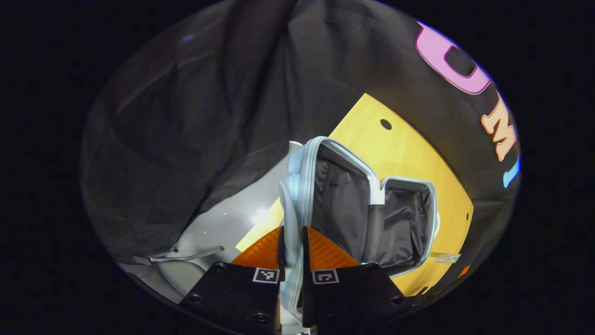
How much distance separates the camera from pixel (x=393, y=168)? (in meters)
Pixel (x=393, y=168) sits 0.39 meters from the camera.
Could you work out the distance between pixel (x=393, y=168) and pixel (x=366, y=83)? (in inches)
A straight line from pixel (x=393, y=168) to pixel (x=366, y=83) would be 16 inches long.
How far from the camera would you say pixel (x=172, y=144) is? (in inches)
Pixel (x=172, y=144) has a depth from the camera of 13 inches.
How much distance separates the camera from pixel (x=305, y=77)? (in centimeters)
The camera sees pixel (x=305, y=77) at a depth of 55 centimeters.
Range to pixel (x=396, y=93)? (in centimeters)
Pixel (x=396, y=93) lies at roughly 41 centimeters from the camera.
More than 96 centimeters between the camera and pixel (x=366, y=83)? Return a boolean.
false
